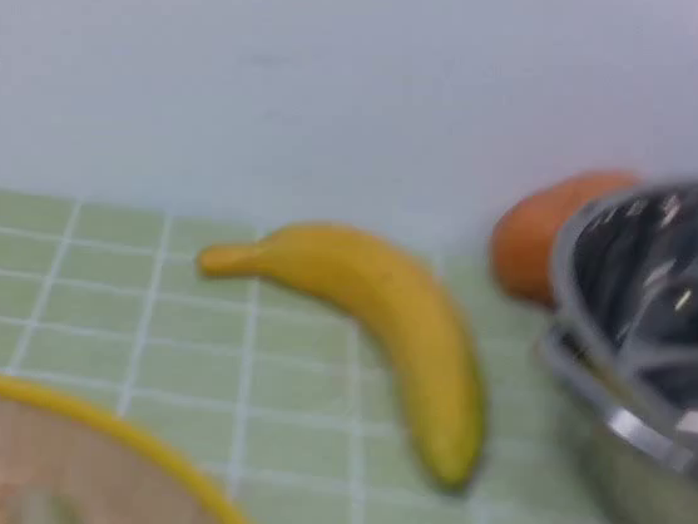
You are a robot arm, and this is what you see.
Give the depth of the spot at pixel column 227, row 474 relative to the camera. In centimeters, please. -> 42 centimeters
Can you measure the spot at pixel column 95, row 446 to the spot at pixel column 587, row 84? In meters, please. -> 0.34 meters
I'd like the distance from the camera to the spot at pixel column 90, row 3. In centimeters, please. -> 54 centimeters
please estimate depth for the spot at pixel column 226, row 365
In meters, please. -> 0.48 meters
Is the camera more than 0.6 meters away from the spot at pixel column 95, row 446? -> no
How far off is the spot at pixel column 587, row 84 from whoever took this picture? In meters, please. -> 0.58 meters
